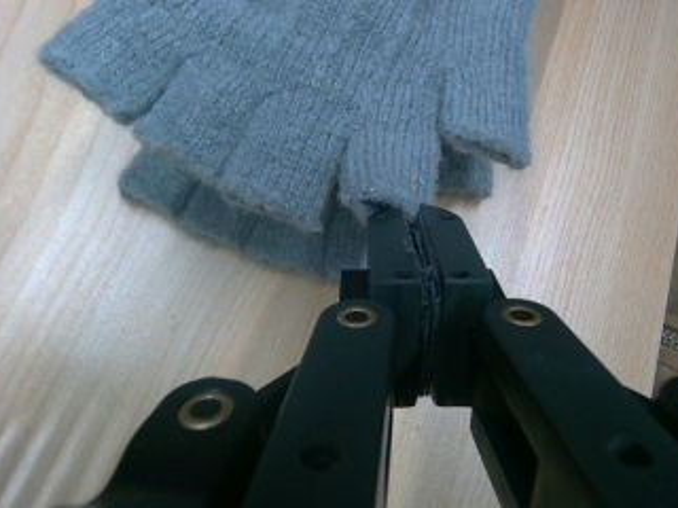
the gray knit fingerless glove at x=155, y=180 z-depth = 14 centimeters.
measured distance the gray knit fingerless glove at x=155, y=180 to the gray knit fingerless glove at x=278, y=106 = 5 centimeters.
